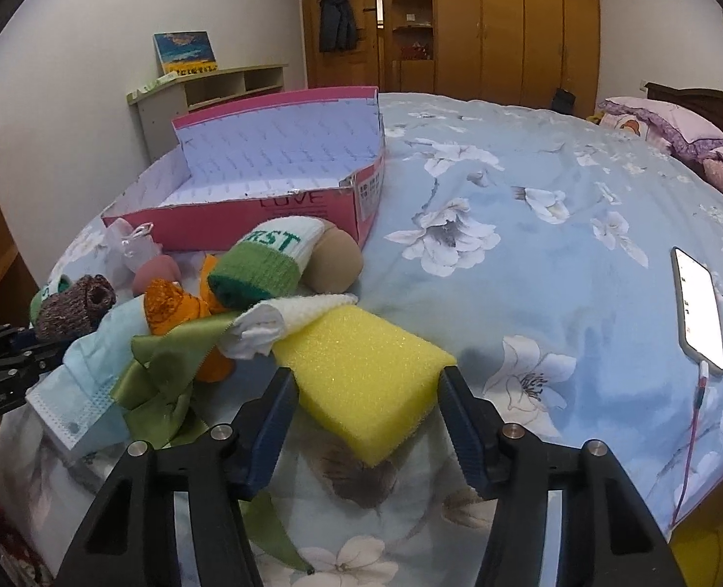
What's the depth of pixel x=476, y=60 in this frame? -> Pixel x=476, y=60 sits 198.5 cm from the camera.
is pixel x=471, y=227 nearer to camera compared to pixel x=262, y=517
Answer yes or no. -> no
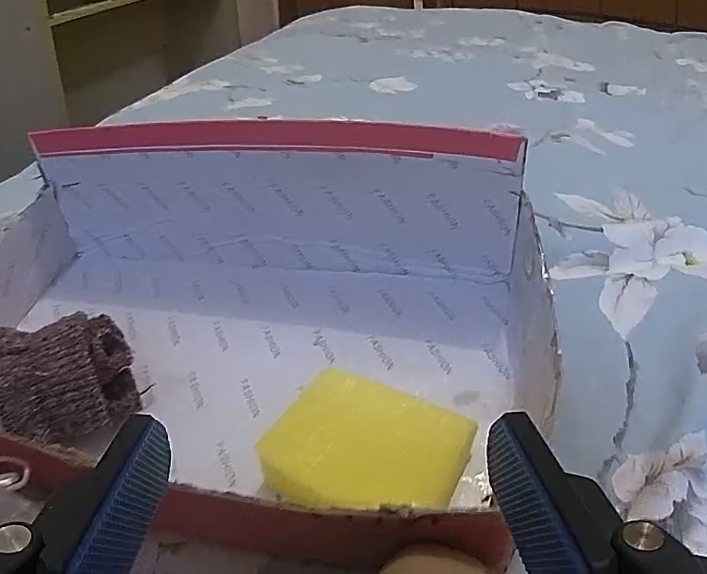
What's the depth of pixel x=173, y=64 in this frame? -> Pixel x=173, y=64 sits 222.3 cm from the camera.
is pixel x=62, y=299 nearer to camera compared to pixel x=697, y=354
Answer yes or no. -> no
